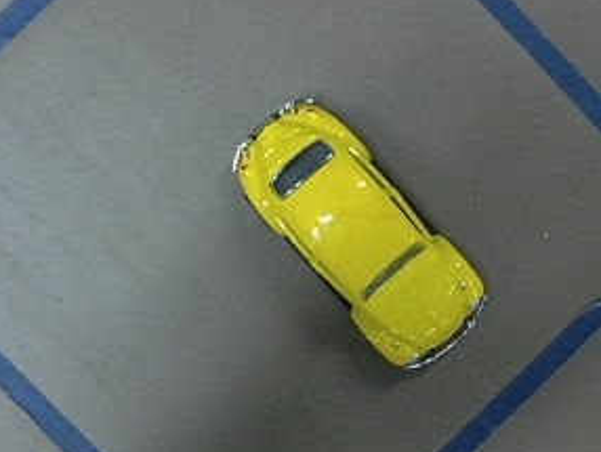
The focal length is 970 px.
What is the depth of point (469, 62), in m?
0.39
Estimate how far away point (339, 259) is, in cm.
35.4
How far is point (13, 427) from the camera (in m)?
0.38
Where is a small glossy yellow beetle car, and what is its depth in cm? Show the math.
Location: (312, 181)
Endpoints: (261, 124), (455, 342)
Size in the image = sqrt((455 - 261)^2 + (342 - 124)^2) = 292 px
True size ≈ 11.4 cm
Distance from the camera = focal length * true size / size in the image = 970 * 11.4 / 292 = 37.9 cm
